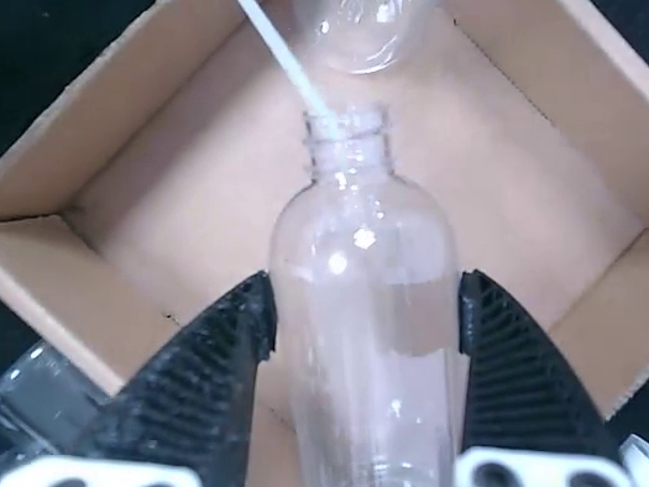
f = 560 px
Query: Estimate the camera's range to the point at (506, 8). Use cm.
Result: 15
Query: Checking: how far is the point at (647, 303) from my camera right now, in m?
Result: 0.17
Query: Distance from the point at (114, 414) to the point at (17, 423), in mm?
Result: 91
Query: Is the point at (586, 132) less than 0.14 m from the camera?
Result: no
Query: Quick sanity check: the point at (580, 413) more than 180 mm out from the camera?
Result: no
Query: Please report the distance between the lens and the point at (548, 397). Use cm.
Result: 9
